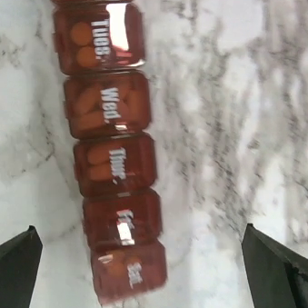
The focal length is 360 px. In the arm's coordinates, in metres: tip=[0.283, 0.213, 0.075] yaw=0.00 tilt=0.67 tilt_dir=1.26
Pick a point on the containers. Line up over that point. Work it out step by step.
Containers: pixel (107, 154)
Going straight down, the gripper lands at: (128, 216)
Gap right in the picture: about -0.009 m
Gap up in the picture: about 0.032 m
Picture right, in the arm's axes = (cos(yaw), sin(yaw)) = (cos(0.00), sin(0.00)) = (1.000, 0.000)
Picture up, in the arm's axes = (-sin(yaw), cos(yaw)) = (0.000, 1.000)
Move = gap right * picture right + gap up * picture up = -0.009 * (1.000, 0.000) + 0.032 * (0.000, 1.000) = (-0.009, 0.032) m
New position = tip + move = (0.283, 0.213) + (-0.009, 0.032) = (0.274, 0.245) m
Distance to move = sqrt((-0.009)^2 + 0.032^2) = 0.033 m
Lined up already (within 0.02 m)? 0.033 >= 0.02, so no
